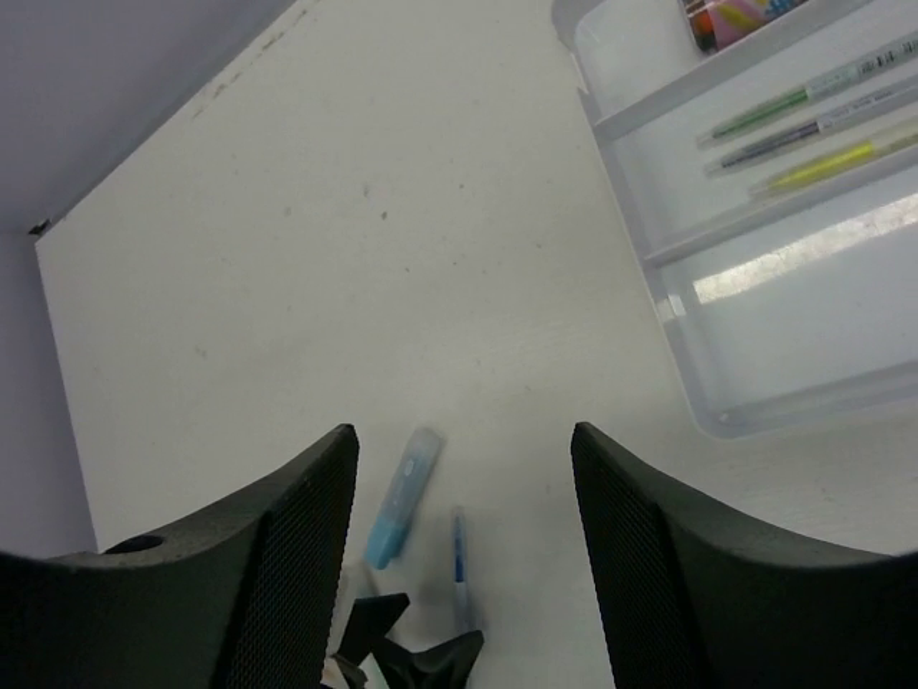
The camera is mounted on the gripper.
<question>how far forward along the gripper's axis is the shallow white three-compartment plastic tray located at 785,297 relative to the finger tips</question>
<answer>0.127 meters</answer>
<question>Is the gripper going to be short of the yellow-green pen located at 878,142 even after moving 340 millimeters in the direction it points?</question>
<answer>no</answer>
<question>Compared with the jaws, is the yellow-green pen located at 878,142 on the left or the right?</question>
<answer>right</answer>
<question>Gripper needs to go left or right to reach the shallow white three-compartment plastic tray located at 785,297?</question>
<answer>right</answer>
